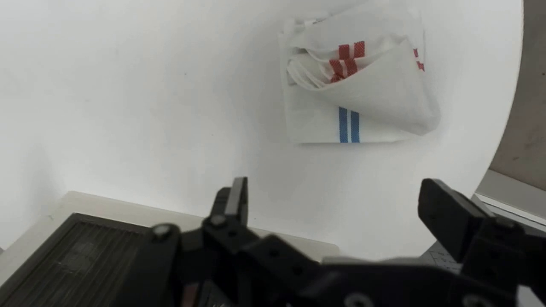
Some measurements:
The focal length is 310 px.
Operator: which is deeper the point at (x=106, y=26) or the point at (x=164, y=159)
(A) the point at (x=164, y=159)
(B) the point at (x=106, y=26)
Robot: (A)
Operator: Compared with the point at (x=515, y=193), is the point at (x=319, y=144) closer to the camera?
(A) No
(B) Yes
Robot: (B)
Operator: What's the depth of the point at (x=50, y=32) in this frame?
(A) 41 cm
(B) 88 cm
Robot: (A)
Operator: Distance of the point at (x=363, y=22) from camera < 50 cm?
(A) No
(B) Yes
Robot: (B)
Operator: Give me the range from the camera to the point at (x=31, y=153).
(A) 13 cm
(B) 7 cm
(C) 49 cm
(D) 25 cm
Robot: (C)
Operator: Roughly how far is the point at (x=164, y=159) from the point at (x=319, y=144) in the actual scene?
(A) 47 cm
(B) 182 cm
(C) 92 cm
(D) 24 cm
Robot: (D)
